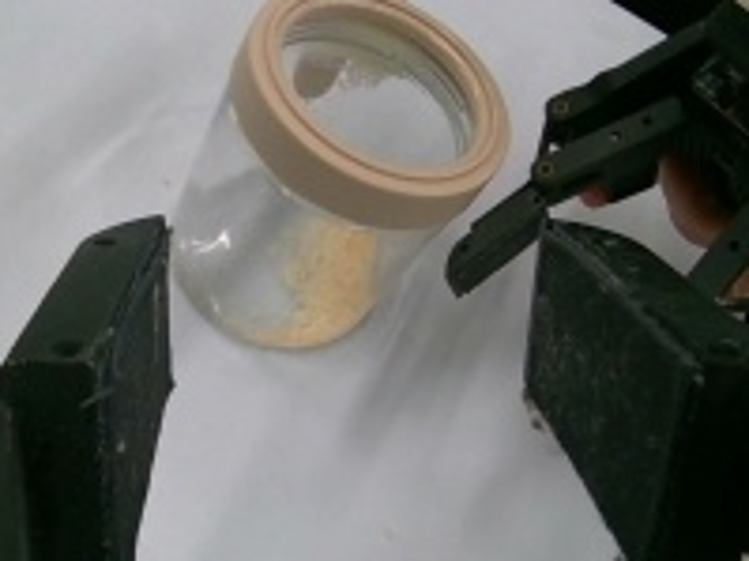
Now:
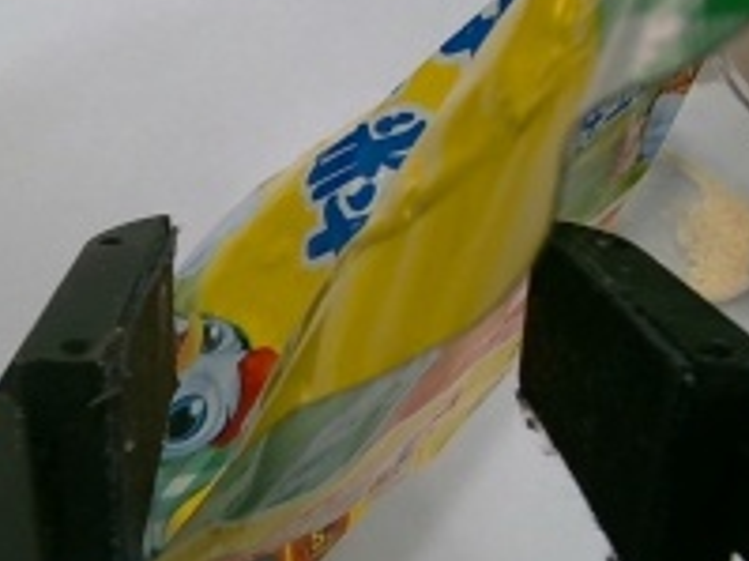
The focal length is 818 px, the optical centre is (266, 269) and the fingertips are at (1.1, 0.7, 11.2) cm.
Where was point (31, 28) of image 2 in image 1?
out of view
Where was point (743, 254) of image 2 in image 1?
[355, 279]
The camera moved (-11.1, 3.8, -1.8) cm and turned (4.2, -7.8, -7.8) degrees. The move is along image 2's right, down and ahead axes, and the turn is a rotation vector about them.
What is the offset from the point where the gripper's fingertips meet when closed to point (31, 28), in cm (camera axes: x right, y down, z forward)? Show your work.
In image 1: out of view, so can't triangulate
Depth by eye ≈ 27.7 cm
Right of the camera = (x - centre x) × depth / focal length = (31 - 266) × 27.7 / 818 = -8.0 cm
Down from the camera = (y - centre y) × depth / focal length = (28 - 269) × 27.7 / 818 = -8.2 cm
Offset = (right, down, depth) - fingertips = (-8.0, -8.2, 27.7) - (1.1, 0.7, 11.2) = (-9.1, -8.9, 16.5) cm
Is that point where the fingertips would close? no
